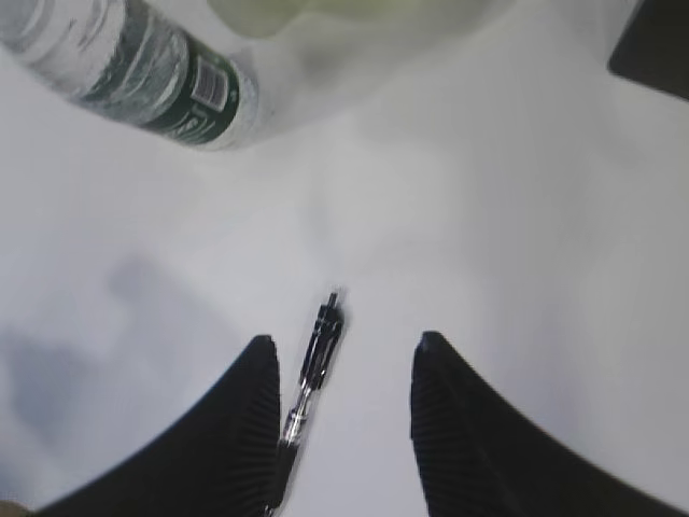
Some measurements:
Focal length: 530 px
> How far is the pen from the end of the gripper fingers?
The pen is 7.4 inches away.
